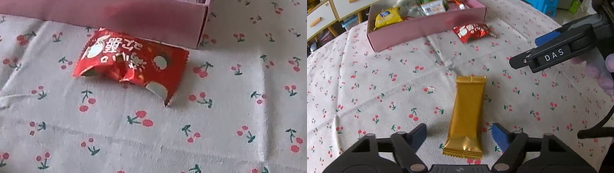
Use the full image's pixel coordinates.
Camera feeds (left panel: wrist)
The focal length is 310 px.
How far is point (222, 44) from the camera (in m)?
0.252
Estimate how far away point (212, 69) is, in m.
0.234
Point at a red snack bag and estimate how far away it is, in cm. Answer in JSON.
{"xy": [129, 65], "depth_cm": 20.8}
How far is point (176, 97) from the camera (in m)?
0.218
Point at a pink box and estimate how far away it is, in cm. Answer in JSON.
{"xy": [85, 8], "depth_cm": 23.7}
